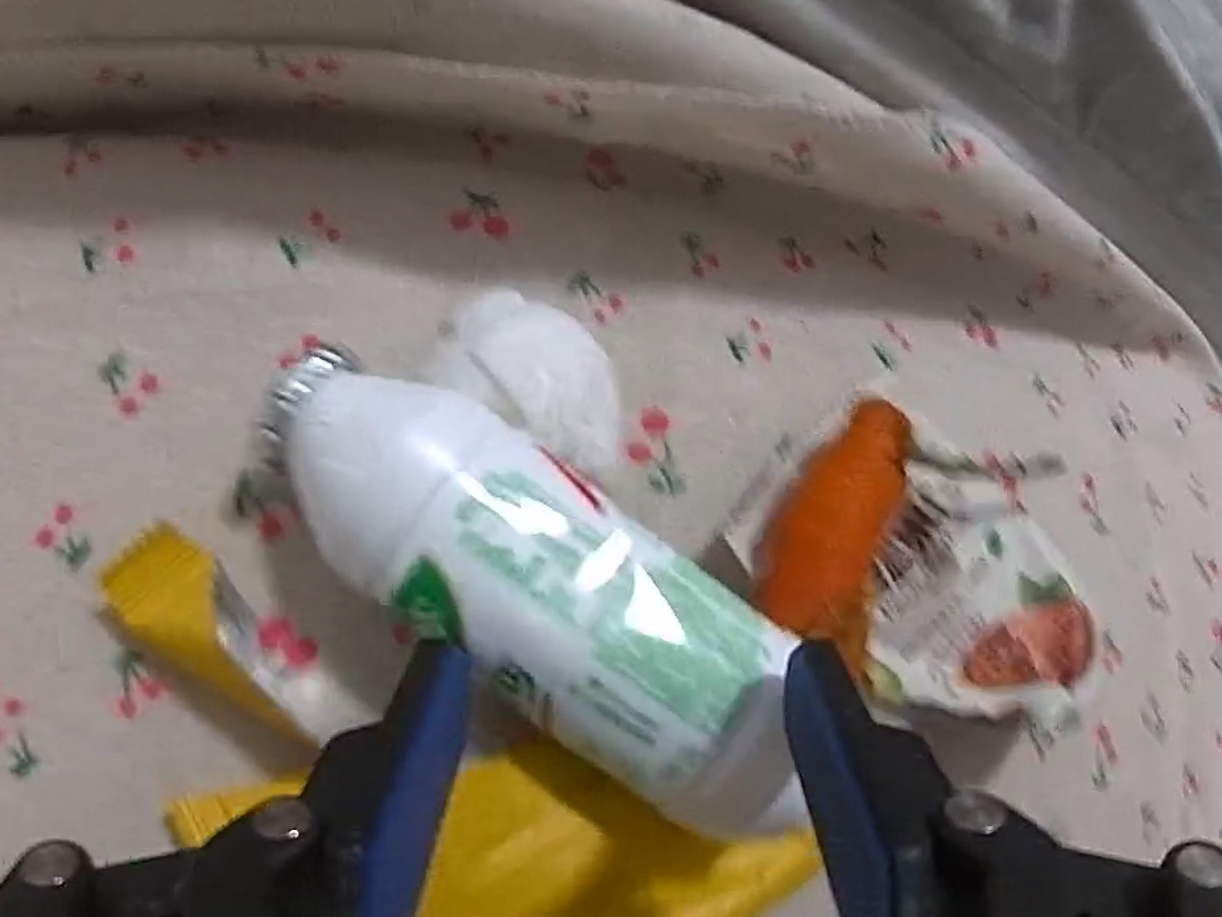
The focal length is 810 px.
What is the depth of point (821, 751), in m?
0.097
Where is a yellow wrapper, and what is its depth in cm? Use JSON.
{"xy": [553, 900], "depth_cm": 12.8}
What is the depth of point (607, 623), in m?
0.119
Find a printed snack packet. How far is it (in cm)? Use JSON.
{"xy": [1002, 636], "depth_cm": 18.4}
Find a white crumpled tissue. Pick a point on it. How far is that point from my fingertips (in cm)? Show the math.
Where the fingertips would meet: pixel (622, 674), depth ≈ 13.1 cm
White crumpled tissue: pixel (540, 359), depth ≈ 15.4 cm
Forward = object depth - fingertip depth = 15.4 - 13.1 = 2.3 cm
Right of the fingertips ≈ -1.6 cm
Down from the fingertips ≈ -5.4 cm
Distance = √(forward² + right² + down²) = √(2.3² + (-1.6)² + (-5.4)²) = 6.1 cm
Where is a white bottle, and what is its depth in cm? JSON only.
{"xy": [527, 583], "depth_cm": 11.9}
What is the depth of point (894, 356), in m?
0.216
